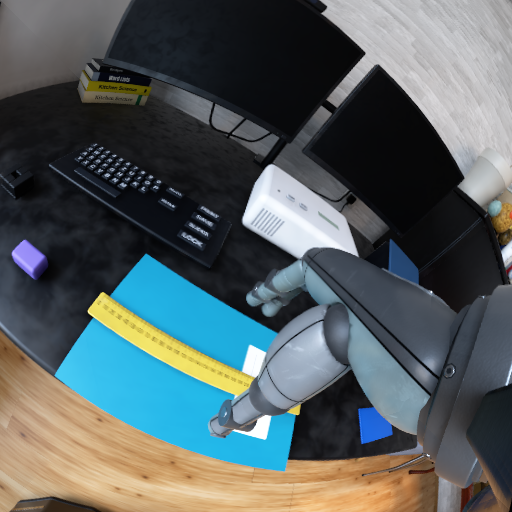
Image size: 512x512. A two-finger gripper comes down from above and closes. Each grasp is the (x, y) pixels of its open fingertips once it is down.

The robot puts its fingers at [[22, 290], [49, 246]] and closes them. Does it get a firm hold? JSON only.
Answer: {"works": true}

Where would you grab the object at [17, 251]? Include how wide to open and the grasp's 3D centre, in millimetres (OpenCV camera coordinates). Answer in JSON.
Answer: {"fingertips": [[18, 277], [42, 249]], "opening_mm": 52, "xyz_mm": [-282, 9, 182]}

